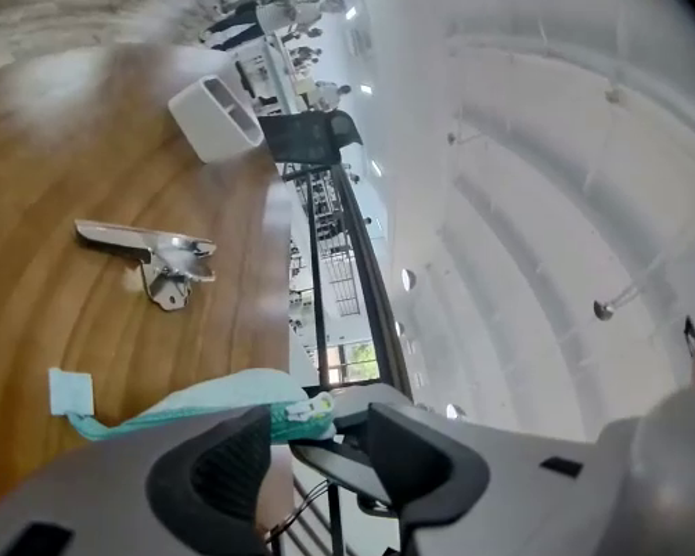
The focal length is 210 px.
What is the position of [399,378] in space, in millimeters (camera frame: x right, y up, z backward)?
(146, -267, -521)

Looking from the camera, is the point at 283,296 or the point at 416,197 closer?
the point at 283,296

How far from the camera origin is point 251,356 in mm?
291

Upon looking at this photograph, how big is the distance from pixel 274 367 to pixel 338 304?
559.7 centimetres

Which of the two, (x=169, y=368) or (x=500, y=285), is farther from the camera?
(x=500, y=285)

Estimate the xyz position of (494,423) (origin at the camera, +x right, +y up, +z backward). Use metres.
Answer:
(3.092, -2.808, -3.221)

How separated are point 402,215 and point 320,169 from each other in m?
3.659

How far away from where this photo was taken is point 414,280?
15.506 ft

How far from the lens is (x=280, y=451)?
294mm

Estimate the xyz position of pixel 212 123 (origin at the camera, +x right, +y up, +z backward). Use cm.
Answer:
(-17.4, 21.9, -21.9)

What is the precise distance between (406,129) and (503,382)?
4929 mm

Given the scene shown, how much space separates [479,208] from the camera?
142.31 inches

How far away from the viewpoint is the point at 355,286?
19.726 ft

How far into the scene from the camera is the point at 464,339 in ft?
15.111

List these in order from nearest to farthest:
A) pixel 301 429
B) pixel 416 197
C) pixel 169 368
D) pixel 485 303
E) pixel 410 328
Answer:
pixel 301 429, pixel 169 368, pixel 485 303, pixel 416 197, pixel 410 328

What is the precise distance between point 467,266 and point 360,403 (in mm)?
4936

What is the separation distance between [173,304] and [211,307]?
6.1 cm

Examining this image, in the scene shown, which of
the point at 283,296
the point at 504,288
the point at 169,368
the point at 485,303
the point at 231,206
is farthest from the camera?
the point at 485,303

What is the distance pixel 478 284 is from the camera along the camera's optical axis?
4.072 metres

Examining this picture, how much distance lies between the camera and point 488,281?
3773 millimetres

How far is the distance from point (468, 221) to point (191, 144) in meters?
4.733

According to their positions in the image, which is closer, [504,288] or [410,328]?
[504,288]

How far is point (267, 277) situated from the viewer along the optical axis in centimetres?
43.1
